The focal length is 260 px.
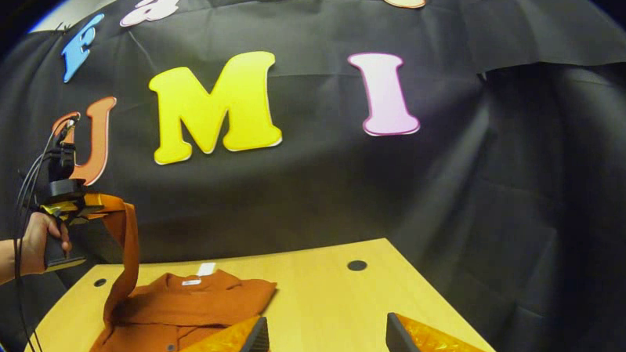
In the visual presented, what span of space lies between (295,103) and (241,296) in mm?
569

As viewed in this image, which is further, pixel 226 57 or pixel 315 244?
pixel 315 244

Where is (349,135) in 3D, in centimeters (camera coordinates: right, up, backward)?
(9.7, 12.9, -68.5)

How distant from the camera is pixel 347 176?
2.331 ft

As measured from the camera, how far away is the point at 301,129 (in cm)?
66.5

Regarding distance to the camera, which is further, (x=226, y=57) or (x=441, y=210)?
(x=441, y=210)

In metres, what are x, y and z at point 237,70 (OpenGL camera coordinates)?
(-0.208, 0.336, -0.625)

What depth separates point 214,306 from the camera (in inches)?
18.56

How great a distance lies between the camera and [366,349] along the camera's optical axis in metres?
0.333

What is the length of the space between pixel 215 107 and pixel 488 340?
4.099ft

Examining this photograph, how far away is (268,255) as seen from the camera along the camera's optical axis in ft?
2.453

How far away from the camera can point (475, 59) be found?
0.665 metres

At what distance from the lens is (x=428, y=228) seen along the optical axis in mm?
781

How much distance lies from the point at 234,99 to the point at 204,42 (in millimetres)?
261

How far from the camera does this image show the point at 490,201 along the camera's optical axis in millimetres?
686

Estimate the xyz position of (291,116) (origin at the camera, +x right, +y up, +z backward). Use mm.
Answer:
(-59, 181, -658)

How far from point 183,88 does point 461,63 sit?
34.31 inches

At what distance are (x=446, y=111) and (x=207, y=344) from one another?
84.1 cm

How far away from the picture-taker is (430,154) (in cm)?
72.9

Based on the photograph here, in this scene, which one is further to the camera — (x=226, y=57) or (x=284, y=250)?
(x=284, y=250)

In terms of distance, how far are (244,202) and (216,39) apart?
0.571m
